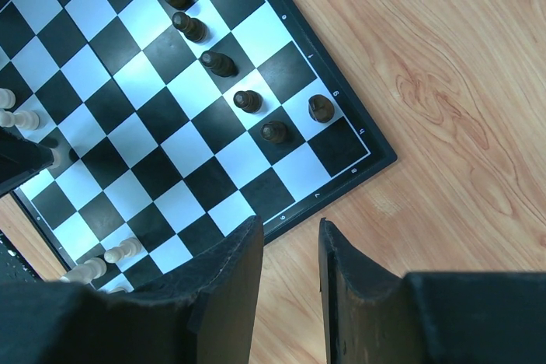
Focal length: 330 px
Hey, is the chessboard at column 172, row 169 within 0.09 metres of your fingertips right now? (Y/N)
N
